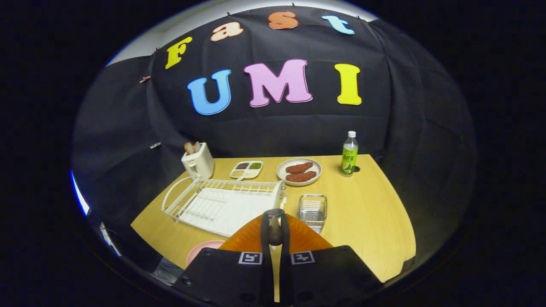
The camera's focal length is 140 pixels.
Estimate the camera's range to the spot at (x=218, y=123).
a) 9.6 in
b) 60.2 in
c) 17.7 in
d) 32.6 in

d

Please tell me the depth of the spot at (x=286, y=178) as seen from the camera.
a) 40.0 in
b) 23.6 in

b

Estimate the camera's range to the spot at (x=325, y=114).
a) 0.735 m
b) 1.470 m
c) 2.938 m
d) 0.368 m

a

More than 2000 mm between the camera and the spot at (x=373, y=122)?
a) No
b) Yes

a

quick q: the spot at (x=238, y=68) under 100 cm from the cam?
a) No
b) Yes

b

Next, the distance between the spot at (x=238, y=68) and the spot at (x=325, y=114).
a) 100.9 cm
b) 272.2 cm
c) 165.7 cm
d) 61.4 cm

d

